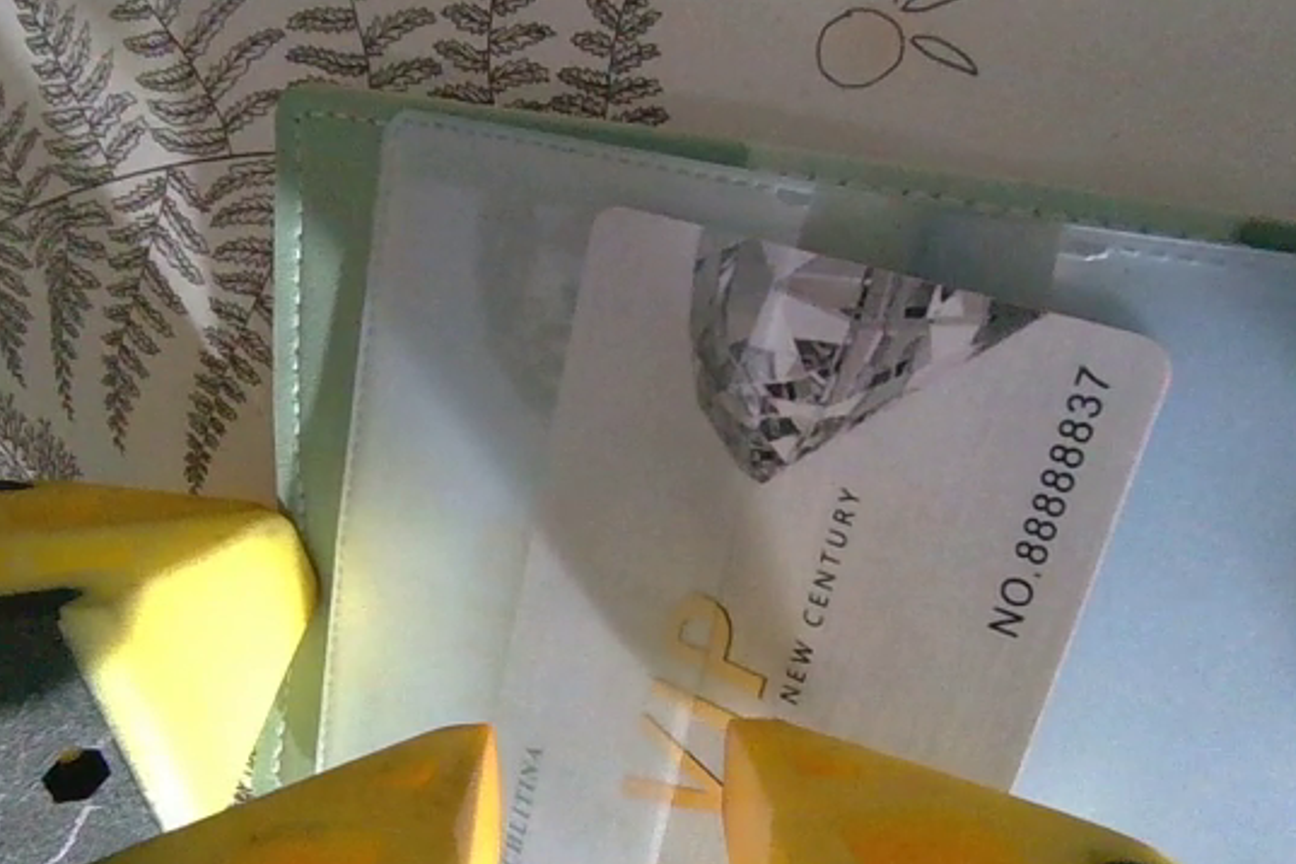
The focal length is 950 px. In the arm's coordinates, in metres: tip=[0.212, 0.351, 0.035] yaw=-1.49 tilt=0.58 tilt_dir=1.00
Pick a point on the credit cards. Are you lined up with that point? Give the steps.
Credit cards: pixel (884, 534)
Where the gripper would land: (657, 727)
Error right in the image ≈ 0.024 m
Error up in the image ≈ 0.024 m
Image right, in the arm's axes = (cos(yaw), sin(yaw)) = (cos(-1.49), sin(-1.49)) = (0.081, -0.997)
Image up, in the arm's axes = (-sin(yaw), cos(yaw)) = (0.997, 0.081)
Move = error right × image right + error up × image up = 0.024 × (0.081, -0.997) + 0.024 × (0.997, 0.081) = (0.026, -0.022) m
Goal = tip + move = (0.212, 0.351) + (0.026, -0.022) = (0.238, 0.329) m
Length of the move = √(0.026² + (-0.022)²) = 0.034 m
Lined up (within 0.02 m)? 0.034 ≥ 0.02, so no
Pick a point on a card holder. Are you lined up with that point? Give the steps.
Card holder: pixel (317, 317)
Where the gripper would land: (657, 727)
Error right in the image ≈ -0.051 m
Error up in the image ≈ 0.045 m
Image right, in the arm's axes = (cos(yaw), sin(yaw)) = (cos(-1.49), sin(-1.49)) = (0.081, -0.997)
Image up, in the arm's axes = (-sin(yaw), cos(yaw)) = (0.997, 0.081)
Move = error right × image right + error up × image up = -0.051 × (0.081, -0.997) + 0.045 × (0.997, 0.081) = (0.041, 0.054) m
Goal = tip + move = (0.212, 0.351) + (0.041, 0.054) = (0.253, 0.405) m
Length of the move = √(0.041² + 0.054²) = 0.068 m
Lined up (within 0.02 m)? 0.068 ≥ 0.02, so no
